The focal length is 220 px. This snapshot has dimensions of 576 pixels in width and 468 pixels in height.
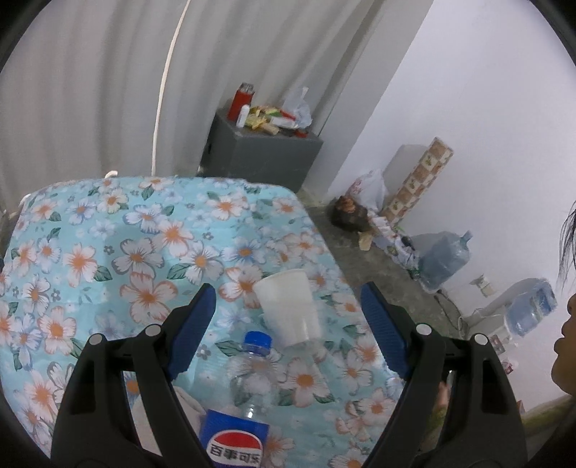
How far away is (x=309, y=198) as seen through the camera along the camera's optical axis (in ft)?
4.815

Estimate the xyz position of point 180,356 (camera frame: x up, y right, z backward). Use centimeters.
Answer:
(-4.7, -4.1, -6.5)

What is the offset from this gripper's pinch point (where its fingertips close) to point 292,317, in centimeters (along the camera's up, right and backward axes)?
(-6.3, 0.3, -10.3)

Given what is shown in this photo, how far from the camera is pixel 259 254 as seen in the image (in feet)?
1.117

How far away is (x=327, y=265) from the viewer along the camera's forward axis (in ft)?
1.305

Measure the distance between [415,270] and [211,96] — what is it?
5.100ft

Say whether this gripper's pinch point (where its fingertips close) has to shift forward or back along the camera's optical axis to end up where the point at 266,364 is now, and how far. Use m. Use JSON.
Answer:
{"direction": "forward", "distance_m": 0.094}

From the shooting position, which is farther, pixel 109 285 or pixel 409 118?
pixel 409 118

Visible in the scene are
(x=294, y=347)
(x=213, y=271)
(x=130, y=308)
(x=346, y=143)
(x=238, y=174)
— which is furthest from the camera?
(x=346, y=143)

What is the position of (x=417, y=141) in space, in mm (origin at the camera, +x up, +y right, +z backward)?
(662, 953, -1362)

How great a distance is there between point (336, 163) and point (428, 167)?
0.608 metres

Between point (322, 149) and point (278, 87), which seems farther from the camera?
point (322, 149)

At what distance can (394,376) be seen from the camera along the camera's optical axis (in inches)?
10.76

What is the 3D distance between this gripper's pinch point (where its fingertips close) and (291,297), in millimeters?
120

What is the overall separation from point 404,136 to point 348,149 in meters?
0.563

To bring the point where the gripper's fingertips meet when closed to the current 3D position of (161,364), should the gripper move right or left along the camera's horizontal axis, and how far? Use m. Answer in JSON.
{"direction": "left", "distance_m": 0.043}

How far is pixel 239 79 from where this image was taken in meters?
0.907

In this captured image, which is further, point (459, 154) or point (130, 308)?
point (459, 154)

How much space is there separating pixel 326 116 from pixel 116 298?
1423mm

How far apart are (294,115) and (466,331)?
1.919 metres

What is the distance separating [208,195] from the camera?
0.389 m

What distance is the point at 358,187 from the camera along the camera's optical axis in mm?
1460

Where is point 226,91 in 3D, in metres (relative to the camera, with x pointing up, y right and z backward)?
(0.682, -0.316, -0.906)

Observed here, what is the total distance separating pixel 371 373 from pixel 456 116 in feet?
5.348

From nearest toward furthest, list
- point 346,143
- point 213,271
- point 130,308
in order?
point 130,308 < point 213,271 < point 346,143

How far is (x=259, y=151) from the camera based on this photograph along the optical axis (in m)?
0.969

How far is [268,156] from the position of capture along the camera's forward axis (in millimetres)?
1021
